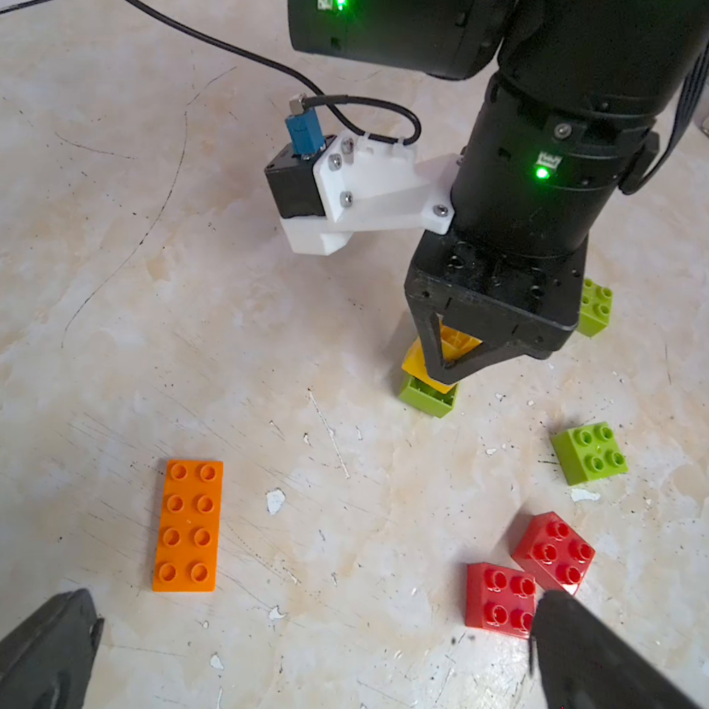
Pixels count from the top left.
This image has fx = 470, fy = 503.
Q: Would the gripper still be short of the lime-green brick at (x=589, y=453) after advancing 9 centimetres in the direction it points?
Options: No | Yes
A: Yes
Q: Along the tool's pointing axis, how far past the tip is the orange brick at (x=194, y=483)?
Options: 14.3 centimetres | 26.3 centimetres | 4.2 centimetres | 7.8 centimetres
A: 14.3 centimetres
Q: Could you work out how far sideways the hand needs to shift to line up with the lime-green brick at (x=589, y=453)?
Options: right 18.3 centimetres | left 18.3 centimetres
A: right 18.3 centimetres
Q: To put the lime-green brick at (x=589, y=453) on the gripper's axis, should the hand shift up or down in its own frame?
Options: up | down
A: down
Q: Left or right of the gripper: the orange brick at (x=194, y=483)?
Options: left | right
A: left
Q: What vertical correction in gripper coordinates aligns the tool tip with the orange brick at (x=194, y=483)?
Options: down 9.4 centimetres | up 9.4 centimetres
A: down 9.4 centimetres
